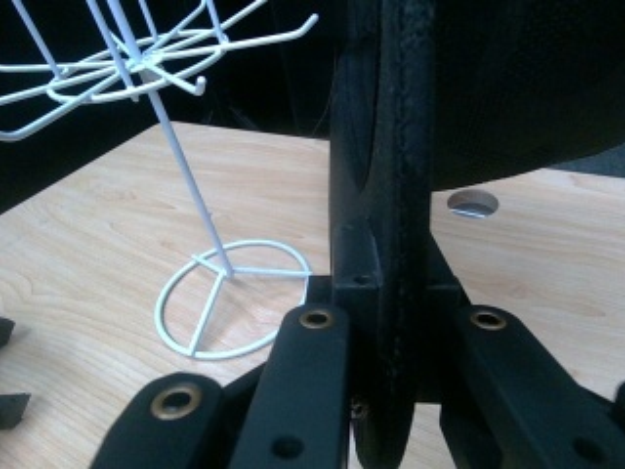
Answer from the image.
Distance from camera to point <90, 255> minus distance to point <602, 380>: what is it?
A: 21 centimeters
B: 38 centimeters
A

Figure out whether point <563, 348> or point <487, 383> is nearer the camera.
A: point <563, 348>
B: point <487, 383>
B

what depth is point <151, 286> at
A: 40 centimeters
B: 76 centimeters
A

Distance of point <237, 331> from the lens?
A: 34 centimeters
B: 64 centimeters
A

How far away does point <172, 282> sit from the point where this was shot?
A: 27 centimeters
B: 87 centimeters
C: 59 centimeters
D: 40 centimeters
D

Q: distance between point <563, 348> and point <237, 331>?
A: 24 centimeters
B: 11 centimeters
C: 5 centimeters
A

